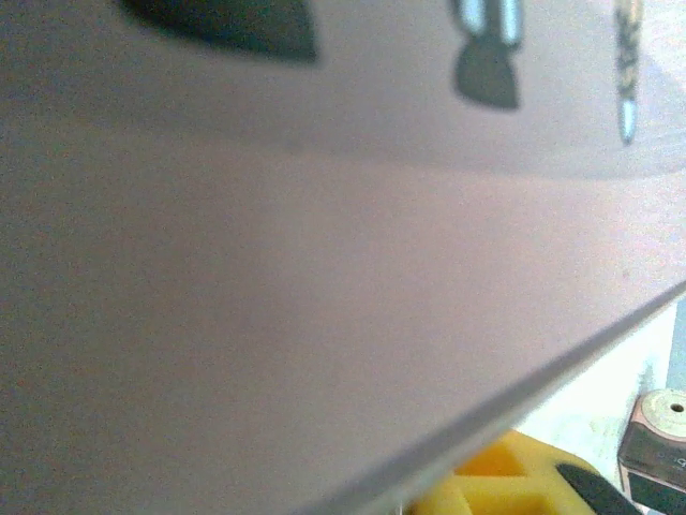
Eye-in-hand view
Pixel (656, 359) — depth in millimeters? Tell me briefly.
Around 408 millimeters.
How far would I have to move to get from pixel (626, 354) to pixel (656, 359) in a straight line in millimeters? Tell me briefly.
Straight line: 106 millimeters.
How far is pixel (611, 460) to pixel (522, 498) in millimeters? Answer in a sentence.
It comes to 360 millimeters.
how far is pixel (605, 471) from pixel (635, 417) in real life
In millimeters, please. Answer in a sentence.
I'd say 65 millimeters.
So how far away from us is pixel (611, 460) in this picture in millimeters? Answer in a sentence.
Its depth is about 330 millimeters.
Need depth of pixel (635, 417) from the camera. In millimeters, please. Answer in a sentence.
Pixel (635, 417) sits about 355 millimeters away.
